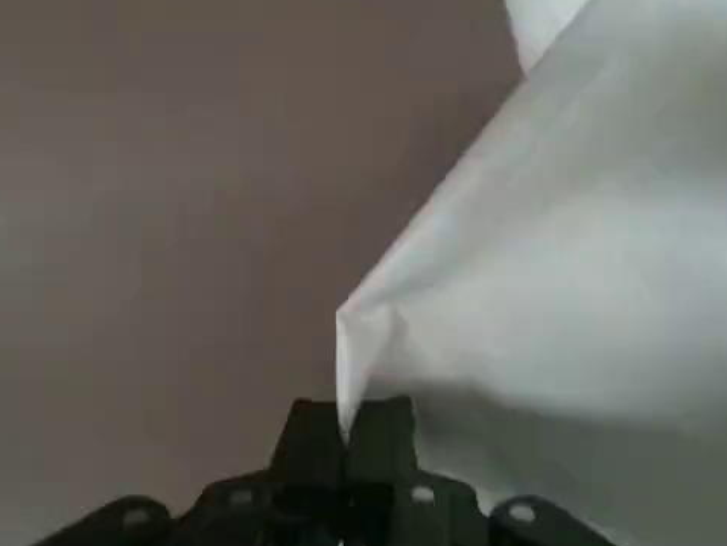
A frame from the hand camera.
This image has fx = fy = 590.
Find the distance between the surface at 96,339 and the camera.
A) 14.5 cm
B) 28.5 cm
B
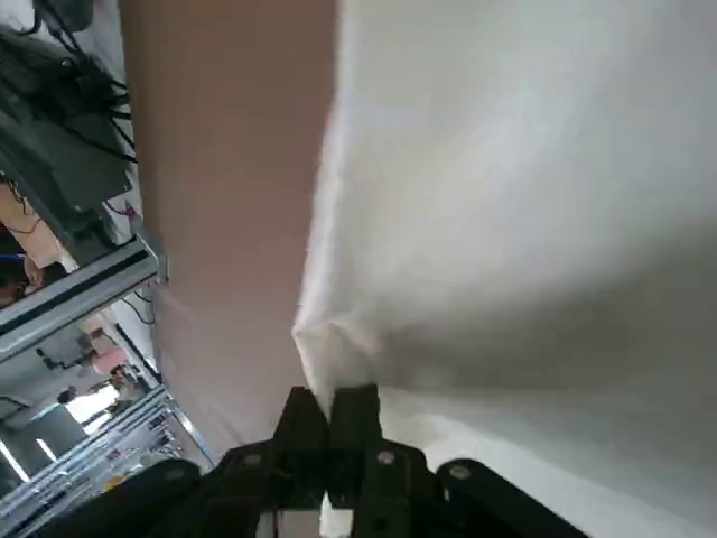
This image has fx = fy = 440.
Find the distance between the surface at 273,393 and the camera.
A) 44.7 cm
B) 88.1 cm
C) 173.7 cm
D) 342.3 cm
A
